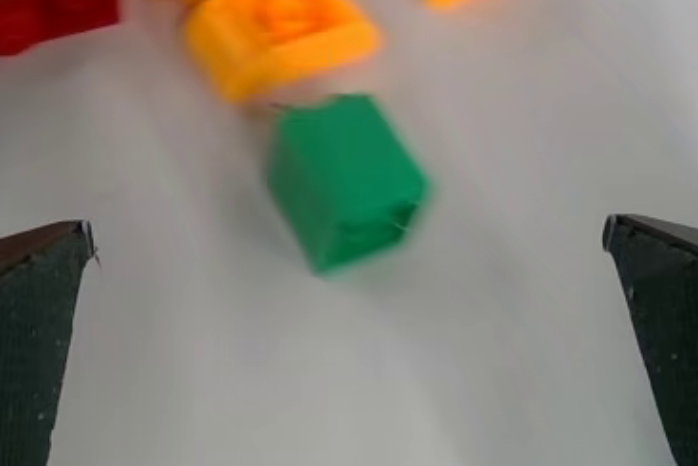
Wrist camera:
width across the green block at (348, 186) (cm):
3.9
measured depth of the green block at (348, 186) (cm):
20.0
